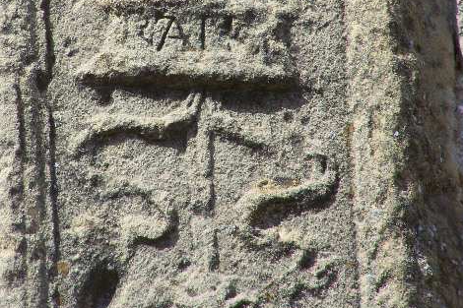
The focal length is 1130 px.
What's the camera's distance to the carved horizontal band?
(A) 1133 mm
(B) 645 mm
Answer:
A
